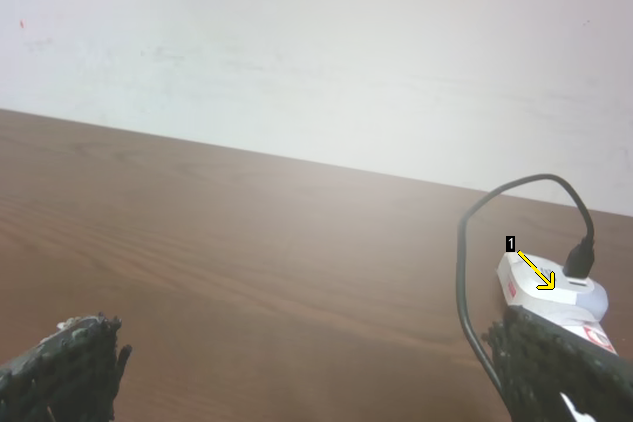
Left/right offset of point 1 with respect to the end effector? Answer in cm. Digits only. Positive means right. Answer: 21.0
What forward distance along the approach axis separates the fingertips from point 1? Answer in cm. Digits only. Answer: 18.5
